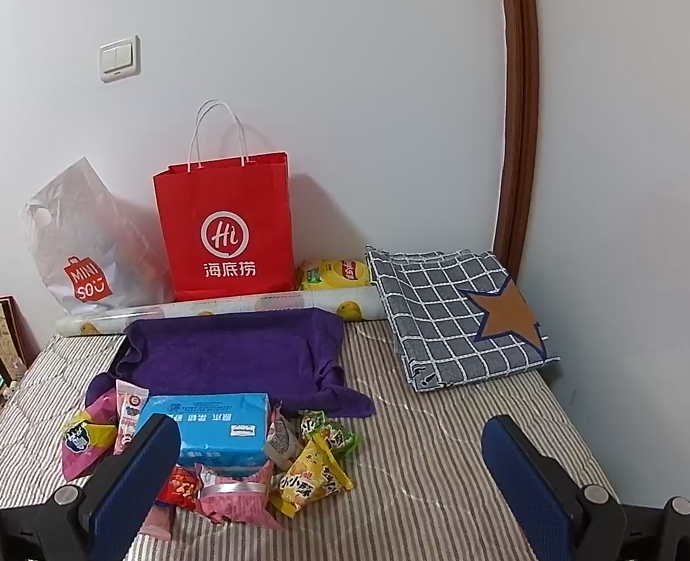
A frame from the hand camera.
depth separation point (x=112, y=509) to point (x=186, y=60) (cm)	49.0
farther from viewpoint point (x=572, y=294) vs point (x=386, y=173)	point (x=386, y=173)
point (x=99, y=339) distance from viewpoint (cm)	56.7
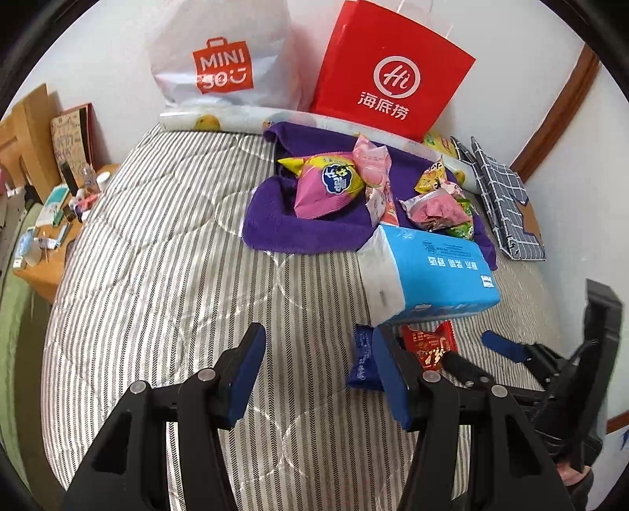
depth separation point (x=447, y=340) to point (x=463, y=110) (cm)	23.4
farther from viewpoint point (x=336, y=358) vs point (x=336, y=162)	point (x=336, y=162)
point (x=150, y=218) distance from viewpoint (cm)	21.6
